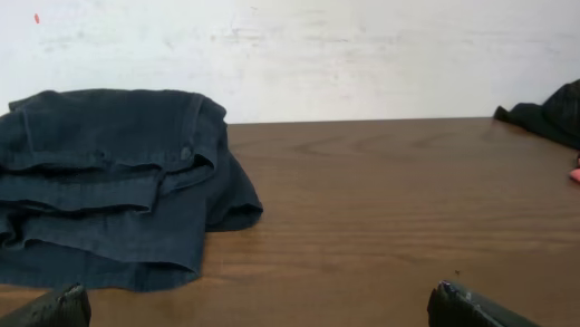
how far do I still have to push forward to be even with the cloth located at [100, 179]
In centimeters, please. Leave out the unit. 25.2
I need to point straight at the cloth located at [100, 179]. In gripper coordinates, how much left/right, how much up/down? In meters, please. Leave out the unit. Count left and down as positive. [0.162, 0.093]
